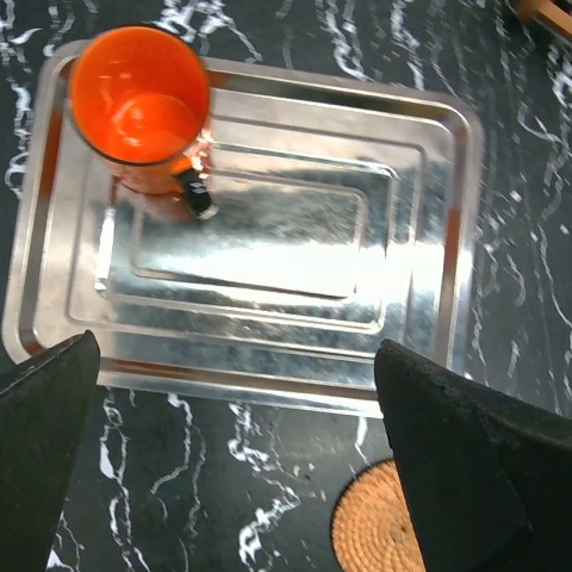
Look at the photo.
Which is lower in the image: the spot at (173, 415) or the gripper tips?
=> The spot at (173, 415) is lower in the image.
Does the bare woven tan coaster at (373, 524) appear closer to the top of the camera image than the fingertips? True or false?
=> False.
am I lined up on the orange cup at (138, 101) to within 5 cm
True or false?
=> false
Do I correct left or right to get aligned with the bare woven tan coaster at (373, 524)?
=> My answer: right.
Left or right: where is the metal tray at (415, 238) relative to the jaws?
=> The metal tray at (415, 238)? right.
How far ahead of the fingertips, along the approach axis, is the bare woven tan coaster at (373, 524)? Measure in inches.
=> 0.4 in forward.
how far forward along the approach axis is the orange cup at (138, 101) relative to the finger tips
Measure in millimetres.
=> Roughly 254 mm ahead of the tips.
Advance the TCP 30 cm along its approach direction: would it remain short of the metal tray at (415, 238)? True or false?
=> false
